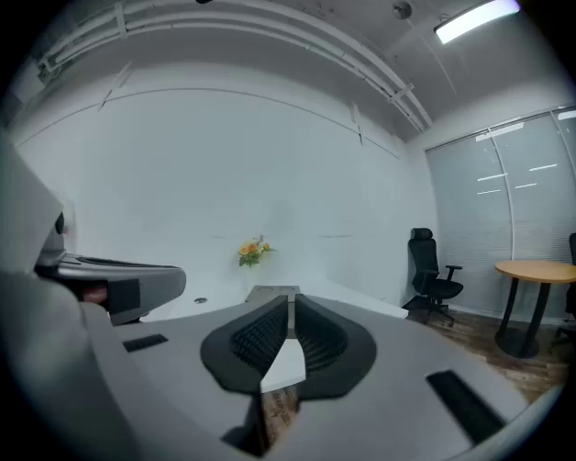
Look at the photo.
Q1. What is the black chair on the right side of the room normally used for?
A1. It is normally used for sitting on, such as when working at a desk.

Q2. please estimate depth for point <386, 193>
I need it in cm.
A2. Maybe 128.6 cm.

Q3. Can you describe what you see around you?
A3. I'm in a bright indoor room with white walls, pipes along the ceiling and a lit ceiling lamp. My gripper is in front of me, with a bunch of yellow and orange flowers beyond it. To the right there are black office chairs and a round table next to a glass partition with blinds.

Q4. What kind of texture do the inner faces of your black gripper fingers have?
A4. A ridged, grid-like texture

